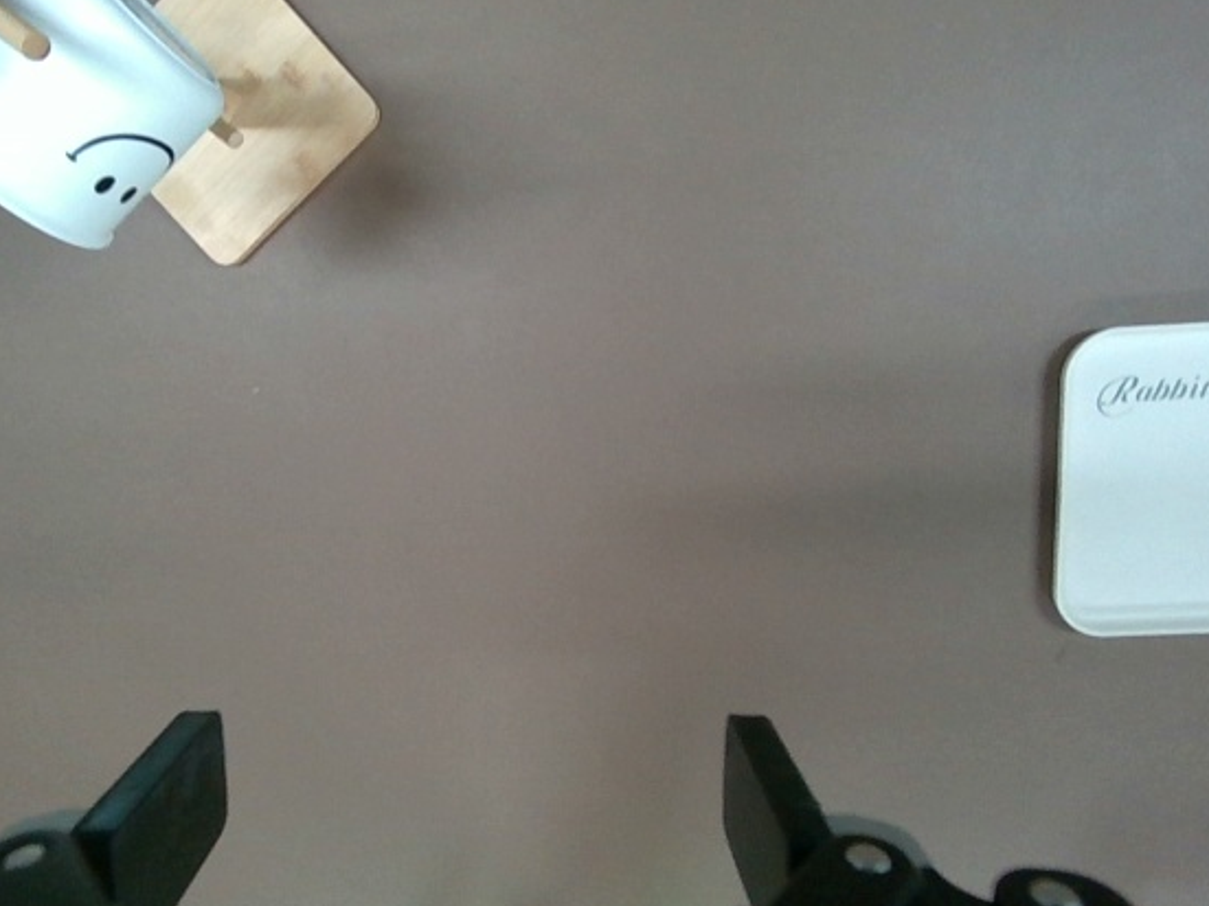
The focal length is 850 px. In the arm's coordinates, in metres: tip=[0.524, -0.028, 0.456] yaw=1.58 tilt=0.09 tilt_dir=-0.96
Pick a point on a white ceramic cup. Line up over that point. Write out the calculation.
White ceramic cup: at (66, 134)
Where the gripper would land: (562, 437)
Gap right in the image: about -0.171 m
Gap up in the image: about 0.156 m
Image right, in the arm's axes = (cos(yaw), sin(yaw)) = (cos(1.58), sin(1.58)) = (-0.009, 1.000)
Image up, in the arm's axes = (-sin(yaw), cos(yaw)) = (-1.000, -0.009)
Move = gap right * image right + gap up * image up = -0.171 * (-0.009, 1.000) + 0.156 * (-1.000, -0.009) = (-0.154, -0.172) m
Goal = tip + move = (0.524, -0.028) + (-0.154, -0.172) = (0.370, -0.200) m
Length of the move = sqrt((-0.154)^2 + (-0.172)^2) = 0.231 m
Lined up to begin with (within 0.02 m)? 0.231 >= 0.02, so no
